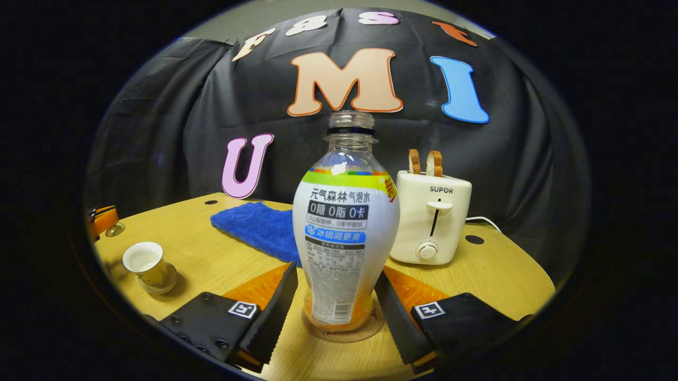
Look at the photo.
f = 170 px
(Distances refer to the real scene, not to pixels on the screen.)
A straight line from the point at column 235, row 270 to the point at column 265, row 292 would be 7.3 in long.
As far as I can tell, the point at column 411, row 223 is 9.7 in from the camera.
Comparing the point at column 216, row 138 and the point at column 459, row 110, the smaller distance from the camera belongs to the point at column 459, row 110.
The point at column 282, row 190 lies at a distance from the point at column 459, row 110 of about 27.1 in.
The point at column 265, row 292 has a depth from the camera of 3.4 in.
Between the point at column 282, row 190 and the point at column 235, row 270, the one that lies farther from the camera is the point at column 282, row 190.
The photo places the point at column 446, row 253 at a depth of 8.9 in.
